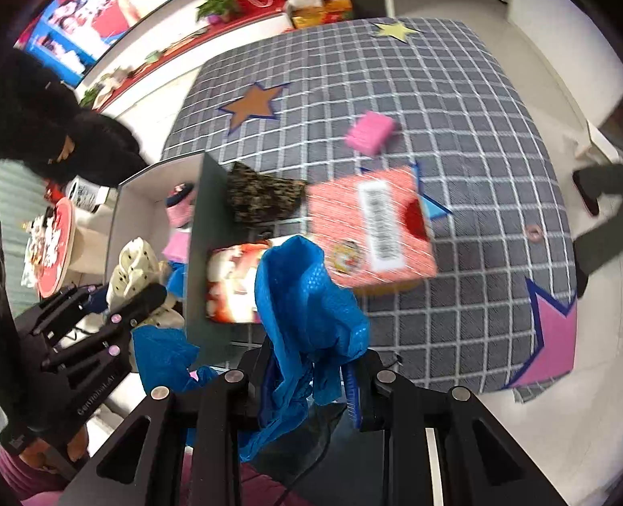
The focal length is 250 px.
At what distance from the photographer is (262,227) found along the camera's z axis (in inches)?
13.54

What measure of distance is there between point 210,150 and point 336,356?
44.6cm

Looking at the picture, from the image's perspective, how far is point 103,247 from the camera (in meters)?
1.119

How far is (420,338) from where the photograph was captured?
0.258 m

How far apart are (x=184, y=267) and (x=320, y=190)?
0.235 metres

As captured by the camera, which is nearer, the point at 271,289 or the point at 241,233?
the point at 271,289

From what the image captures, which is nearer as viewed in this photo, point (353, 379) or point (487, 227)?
point (353, 379)

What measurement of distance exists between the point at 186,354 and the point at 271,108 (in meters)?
0.431

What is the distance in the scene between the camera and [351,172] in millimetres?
328

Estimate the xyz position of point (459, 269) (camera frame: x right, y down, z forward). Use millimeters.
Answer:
(180, 19, 264)

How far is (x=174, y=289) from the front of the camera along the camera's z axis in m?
0.300

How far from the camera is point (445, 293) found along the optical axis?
0.262m

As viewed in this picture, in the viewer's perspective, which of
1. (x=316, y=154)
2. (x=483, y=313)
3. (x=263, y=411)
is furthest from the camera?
(x=316, y=154)

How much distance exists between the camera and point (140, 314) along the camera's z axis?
0.136 meters

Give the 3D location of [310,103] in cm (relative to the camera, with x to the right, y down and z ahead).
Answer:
(-0.2, -25.9, 37.3)

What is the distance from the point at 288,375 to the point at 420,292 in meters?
0.237

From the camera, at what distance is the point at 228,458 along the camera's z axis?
0.040 meters

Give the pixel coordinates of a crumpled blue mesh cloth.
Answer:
[304,296]
